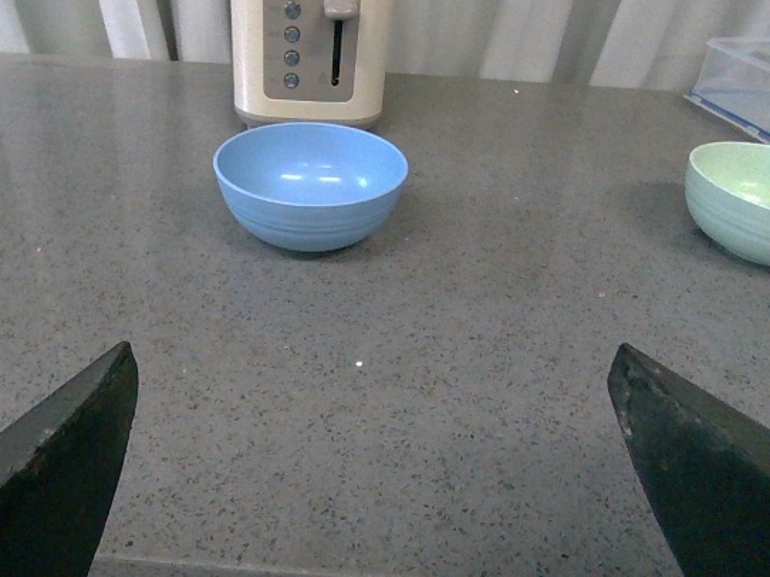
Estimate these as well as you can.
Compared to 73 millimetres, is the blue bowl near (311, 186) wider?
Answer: yes
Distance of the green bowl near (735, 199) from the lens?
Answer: 380 millimetres
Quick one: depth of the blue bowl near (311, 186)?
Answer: 457 millimetres
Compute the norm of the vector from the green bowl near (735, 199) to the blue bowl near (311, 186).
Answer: 298 millimetres
